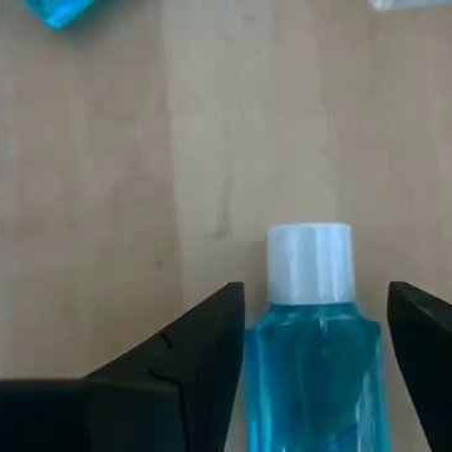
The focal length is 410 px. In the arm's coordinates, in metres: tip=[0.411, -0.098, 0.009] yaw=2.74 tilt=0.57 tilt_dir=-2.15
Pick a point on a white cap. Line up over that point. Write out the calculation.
White cap: pixel (310, 265)
Where the gripper would land: (316, 297)
Error right in the image ≈ -0.005 m
Error up in the image ≈ 0.007 m
Image right, in the arm's axes = (cos(yaw), sin(yaw)) = (cos(2.74), sin(2.74)) = (-0.920, 0.391)
Image up, in the arm's axes = (-sin(yaw), cos(yaw)) = (-0.391, -0.920)
Move = error right · image right + error up · image up = -0.005 · (-0.920, 0.391) + 0.007 · (-0.391, -0.920) = (0.002, -0.008) m
Goal = tip + move = (0.411, -0.098) + (0.002, -0.008) = (0.413, -0.106) m
Length of the move = √(0.002² + (-0.008)²) = 0.008 m
Lined up before the move (within 0.02 m)? 0.008 < 0.02, so yes
